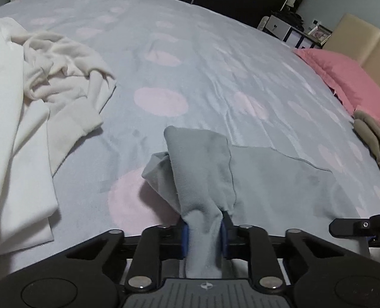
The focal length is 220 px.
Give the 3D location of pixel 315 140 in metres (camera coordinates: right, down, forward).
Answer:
(0.245, -0.029, 0.391)

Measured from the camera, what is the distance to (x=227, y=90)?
38.6cm

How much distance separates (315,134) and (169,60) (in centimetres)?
32.7

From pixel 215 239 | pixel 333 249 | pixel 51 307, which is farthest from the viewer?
pixel 215 239

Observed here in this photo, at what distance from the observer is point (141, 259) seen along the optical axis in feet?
0.24

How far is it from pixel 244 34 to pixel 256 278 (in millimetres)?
1053

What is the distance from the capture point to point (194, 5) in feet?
3.70

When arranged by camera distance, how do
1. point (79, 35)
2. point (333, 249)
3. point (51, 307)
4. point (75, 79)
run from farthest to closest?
point (79, 35)
point (75, 79)
point (333, 249)
point (51, 307)

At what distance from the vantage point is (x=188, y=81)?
0.36m

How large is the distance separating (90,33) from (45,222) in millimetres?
412

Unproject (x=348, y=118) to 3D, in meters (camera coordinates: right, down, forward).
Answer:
(0.560, -0.134, 0.646)

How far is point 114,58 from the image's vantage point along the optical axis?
33.8cm

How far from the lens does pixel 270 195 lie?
0.655ft

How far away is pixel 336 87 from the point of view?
0.85 meters

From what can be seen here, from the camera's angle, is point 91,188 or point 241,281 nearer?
point 241,281

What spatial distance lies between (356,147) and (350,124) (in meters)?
0.18

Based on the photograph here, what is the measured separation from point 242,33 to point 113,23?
0.67 meters

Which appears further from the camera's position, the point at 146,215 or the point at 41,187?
the point at 146,215

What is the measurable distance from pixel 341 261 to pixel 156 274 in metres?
0.06

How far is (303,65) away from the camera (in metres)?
0.98

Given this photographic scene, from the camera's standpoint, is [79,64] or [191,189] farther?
[79,64]

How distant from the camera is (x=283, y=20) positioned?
1679 mm

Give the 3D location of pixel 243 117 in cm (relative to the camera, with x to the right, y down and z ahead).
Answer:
(8.2, -5.7, 33.6)
